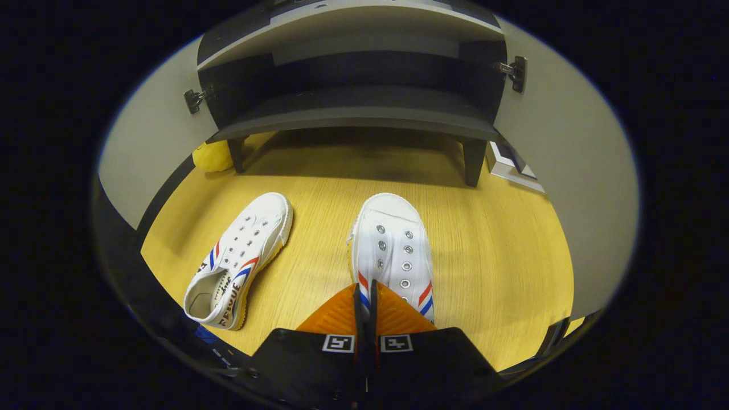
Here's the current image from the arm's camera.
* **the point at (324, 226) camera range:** 230 mm
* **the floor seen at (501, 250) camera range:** 192 mm
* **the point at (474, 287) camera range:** 166 mm
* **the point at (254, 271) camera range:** 159 mm
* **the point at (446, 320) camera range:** 145 mm
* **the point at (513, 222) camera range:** 220 mm
